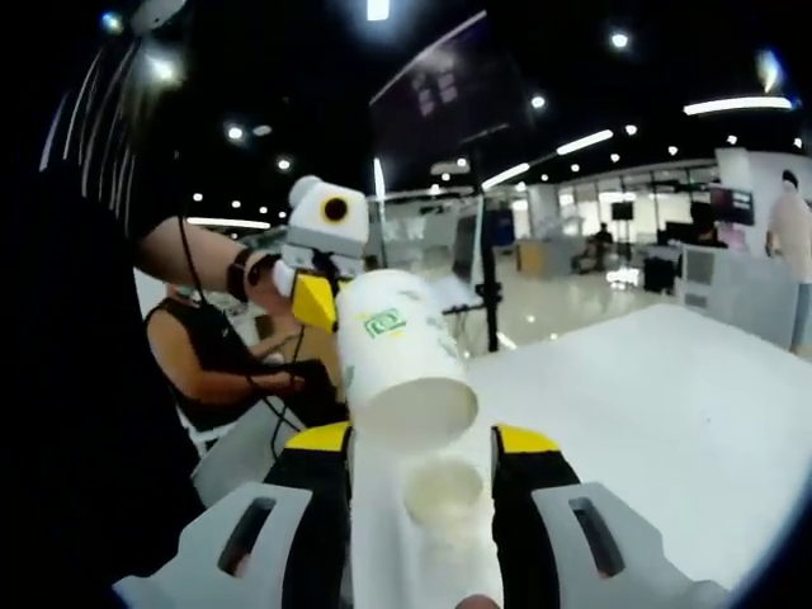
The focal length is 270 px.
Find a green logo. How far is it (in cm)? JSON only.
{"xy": [383, 324], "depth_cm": 11.7}
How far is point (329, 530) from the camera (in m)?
0.050
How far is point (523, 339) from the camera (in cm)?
273.3
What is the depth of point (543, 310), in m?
3.446
